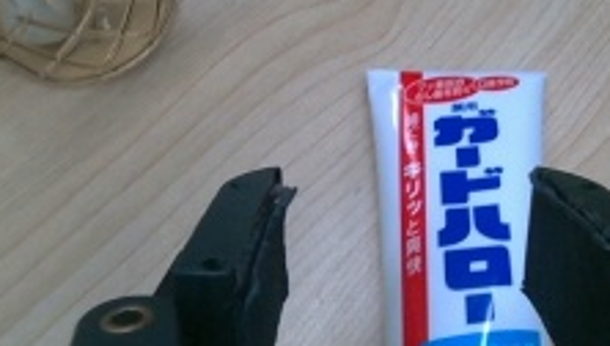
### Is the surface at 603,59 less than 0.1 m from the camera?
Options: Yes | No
No

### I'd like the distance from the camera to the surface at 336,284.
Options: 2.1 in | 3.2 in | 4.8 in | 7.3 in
7.3 in

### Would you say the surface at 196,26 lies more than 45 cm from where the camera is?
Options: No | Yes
No

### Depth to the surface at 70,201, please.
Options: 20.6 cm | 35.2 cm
20.6 cm

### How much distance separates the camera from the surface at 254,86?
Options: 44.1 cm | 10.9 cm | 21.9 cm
21.9 cm

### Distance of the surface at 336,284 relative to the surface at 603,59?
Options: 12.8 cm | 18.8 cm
12.8 cm

